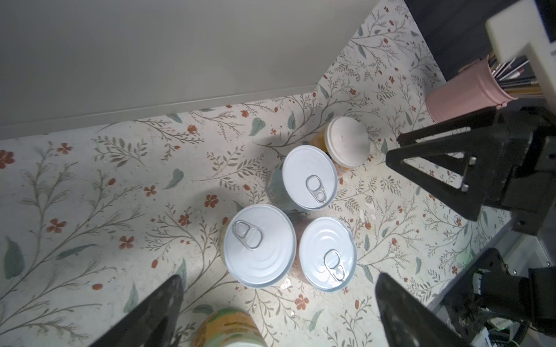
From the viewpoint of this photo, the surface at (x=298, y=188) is 22.6 cm away.
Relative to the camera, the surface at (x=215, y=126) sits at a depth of 27.3 cm.
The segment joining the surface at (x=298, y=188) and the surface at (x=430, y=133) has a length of 15.3 cm.
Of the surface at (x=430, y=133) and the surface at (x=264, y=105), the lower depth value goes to the surface at (x=430, y=133).
